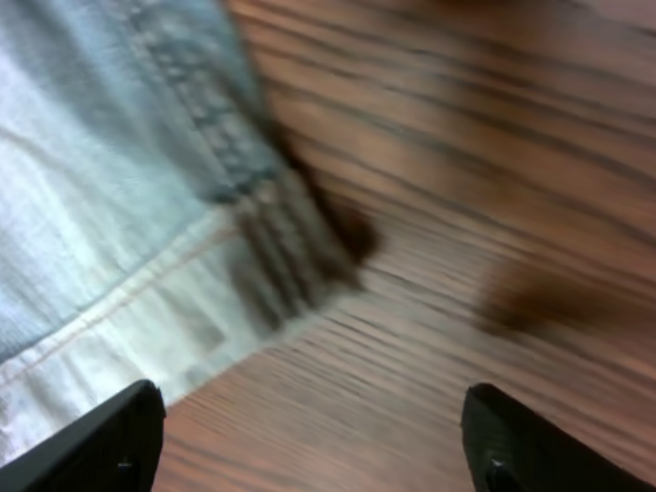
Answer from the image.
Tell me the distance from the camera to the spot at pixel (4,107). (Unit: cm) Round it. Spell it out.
thirteen centimetres
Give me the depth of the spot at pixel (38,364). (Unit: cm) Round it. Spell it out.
seventeen centimetres
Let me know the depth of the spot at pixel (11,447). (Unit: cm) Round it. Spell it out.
twenty centimetres
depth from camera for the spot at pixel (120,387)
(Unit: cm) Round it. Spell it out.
sixteen centimetres
